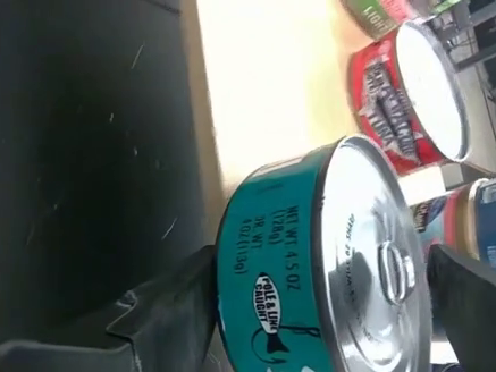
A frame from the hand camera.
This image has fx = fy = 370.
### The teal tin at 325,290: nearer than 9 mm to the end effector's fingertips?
no

